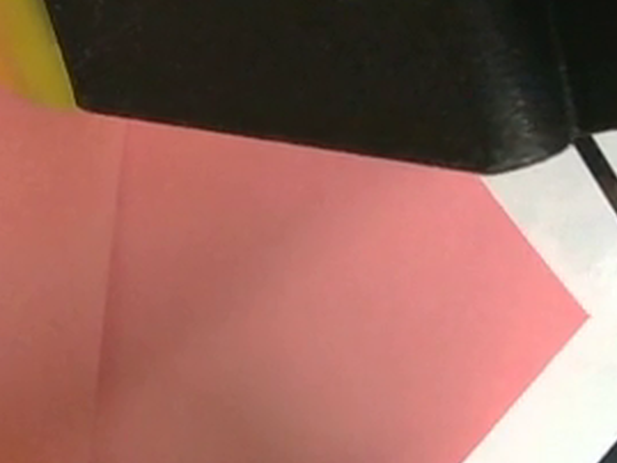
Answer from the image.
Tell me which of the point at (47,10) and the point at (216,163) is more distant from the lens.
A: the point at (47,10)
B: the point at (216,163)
B

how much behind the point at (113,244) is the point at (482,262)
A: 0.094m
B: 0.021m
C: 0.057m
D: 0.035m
B

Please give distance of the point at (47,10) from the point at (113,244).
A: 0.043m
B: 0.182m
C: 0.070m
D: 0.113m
A

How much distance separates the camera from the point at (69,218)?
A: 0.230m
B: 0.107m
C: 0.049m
B

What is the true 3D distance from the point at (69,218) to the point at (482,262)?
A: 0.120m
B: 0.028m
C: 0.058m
C

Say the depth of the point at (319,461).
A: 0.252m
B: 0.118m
B

